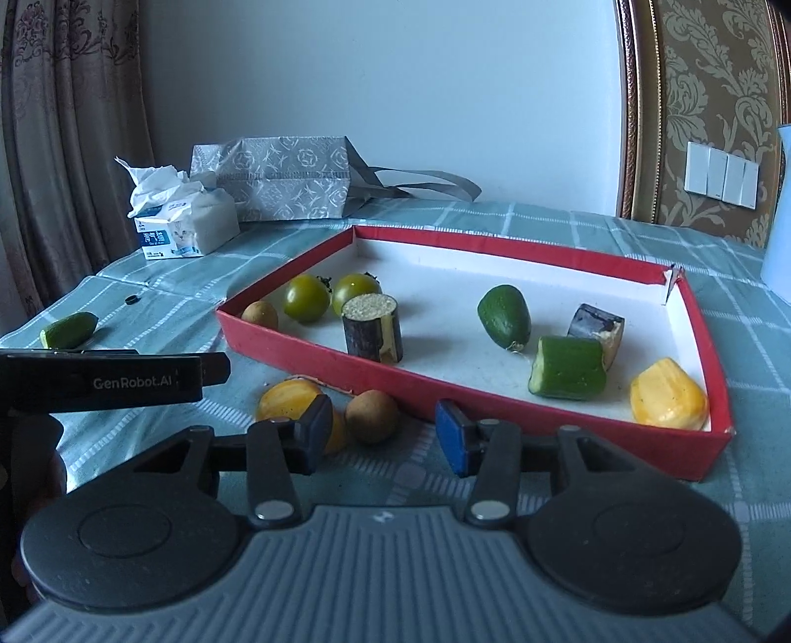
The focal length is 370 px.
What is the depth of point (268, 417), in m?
0.170
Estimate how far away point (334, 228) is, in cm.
47.3
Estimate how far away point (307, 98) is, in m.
0.715
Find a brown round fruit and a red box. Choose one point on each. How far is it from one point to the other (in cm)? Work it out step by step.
Brown round fruit: at (372, 416), depth ≈ 16.6 cm
Red box: at (475, 396), depth ≈ 15.2 cm
Offset in the image plane ≈ 4.6 cm
Depth offset = 16.6 - 15.2 = 1.4 cm
Total distance = sqrt(offset in the image plane^2 + depth offset^2) = sqrt(4.6^2 + 1.4^2) = 4.8 cm
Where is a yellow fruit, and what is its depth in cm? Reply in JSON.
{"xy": [289, 403], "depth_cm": 17.0}
